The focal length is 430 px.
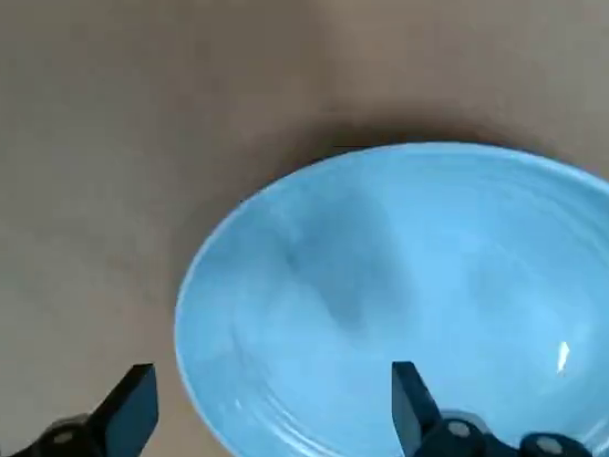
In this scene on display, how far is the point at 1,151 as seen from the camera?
6.95 inches

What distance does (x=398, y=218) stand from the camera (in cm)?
15.4

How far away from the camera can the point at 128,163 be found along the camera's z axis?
168 millimetres

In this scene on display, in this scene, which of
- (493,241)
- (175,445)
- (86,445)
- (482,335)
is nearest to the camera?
(86,445)

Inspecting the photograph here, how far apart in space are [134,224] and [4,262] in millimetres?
81

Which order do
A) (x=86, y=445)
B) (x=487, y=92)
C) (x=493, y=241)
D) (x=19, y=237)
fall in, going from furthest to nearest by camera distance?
1. (x=19, y=237)
2. (x=493, y=241)
3. (x=487, y=92)
4. (x=86, y=445)

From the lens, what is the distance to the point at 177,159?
0.536 ft

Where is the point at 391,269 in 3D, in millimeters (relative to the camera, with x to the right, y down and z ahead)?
(33, 16, 166)

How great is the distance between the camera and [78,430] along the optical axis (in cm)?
10.1

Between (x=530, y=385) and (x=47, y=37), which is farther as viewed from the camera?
(x=530, y=385)

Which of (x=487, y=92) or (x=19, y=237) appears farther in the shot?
(x=19, y=237)

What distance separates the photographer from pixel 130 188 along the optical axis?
0.570 ft

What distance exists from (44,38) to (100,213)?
70 mm

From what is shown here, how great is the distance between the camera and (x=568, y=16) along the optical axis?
119 mm

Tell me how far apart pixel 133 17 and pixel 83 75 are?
31 mm

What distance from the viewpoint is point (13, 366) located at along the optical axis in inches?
9.77

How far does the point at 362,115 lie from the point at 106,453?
121 mm

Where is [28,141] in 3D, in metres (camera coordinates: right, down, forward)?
(-0.113, -0.036, 0.172)

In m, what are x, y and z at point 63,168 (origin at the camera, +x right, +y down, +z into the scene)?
(-0.100, -0.025, 0.175)

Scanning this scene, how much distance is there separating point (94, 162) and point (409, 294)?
0.14 metres

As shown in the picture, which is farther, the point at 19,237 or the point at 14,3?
the point at 19,237

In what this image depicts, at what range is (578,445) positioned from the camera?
93 mm

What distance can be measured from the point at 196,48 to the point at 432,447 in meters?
0.13
